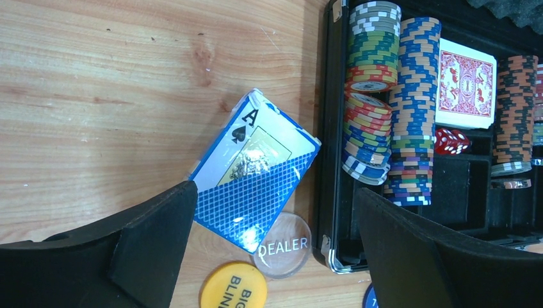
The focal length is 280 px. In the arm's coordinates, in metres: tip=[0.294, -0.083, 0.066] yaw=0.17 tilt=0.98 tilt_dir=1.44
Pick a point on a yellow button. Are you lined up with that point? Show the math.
Yellow button: pixel (234, 289)
Going straight down, the gripper lands at: (254, 186)
Offset right in the image: about -0.006 m
Offset up in the image: about -0.074 m
Image right, in the arm's axes = (cos(yaw), sin(yaw)) = (cos(0.17), sin(0.17)) = (0.986, 0.169)
Image up, in the arm's axes = (-sin(yaw), cos(yaw)) = (-0.169, 0.986)
Move = offset right * image right + offset up * image up = -0.006 * (0.986, 0.169) + (-0.074) * (-0.169, 0.986) = (0.007, -0.074) m
Target = tip + move = (0.294, -0.083) + (0.007, -0.074) = (0.301, -0.157) m
Length of the move = sqrt(0.007^2 + (-0.074)^2) = 0.074 m
Lined up (within 0.02 m)? 0.074 >= 0.02, so no
